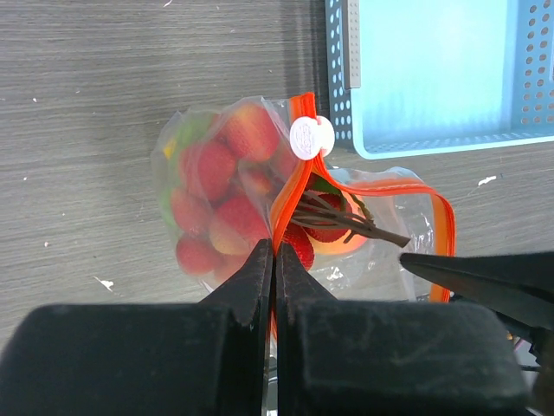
Prompt: Camera-to-pixel column 71, row 234 range in inches? A rough figure will do. Number only.
Response: 13

Prompt: Between pixel column 156, row 100 and pixel column 112, row 396, which is at greater depth?
Response: pixel column 156, row 100

Prompt: Please report the distance between the lens and pixel column 140, row 169. Measure in inches. A rough figure will do. Number only.
Response: 13

Prompt: From this vantage point, how far off is pixel column 528, row 78 in inches? A rough figure will do. Number only.
Response: 17

Prompt: Give me the depth of pixel column 421, row 165. Measure in inches. A rough figure will do. Number only.
Response: 17

Prompt: Would you say pixel column 492, row 264 sits under 10 inches away from the camera? (Y/N)
Response: Y

